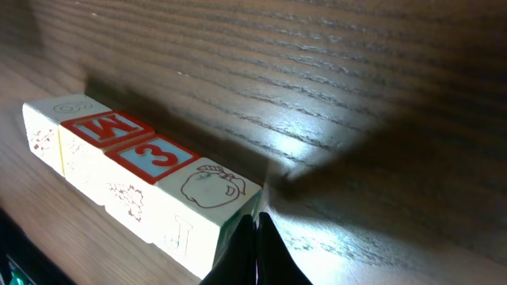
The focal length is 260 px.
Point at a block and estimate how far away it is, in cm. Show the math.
Location: (50, 111)
Edge pixels: (33, 153), (76, 94)
Apparent size = sqrt((76 - 33)^2 + (153 - 94)^2) = 73 px
Physical size ≈ 3.7 cm
Depth = focal length * physical size / apparent size = 260 * 3.7 / 73 = 13.2 cm
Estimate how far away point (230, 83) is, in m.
0.096
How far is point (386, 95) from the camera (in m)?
0.072
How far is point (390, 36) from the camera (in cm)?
6.7
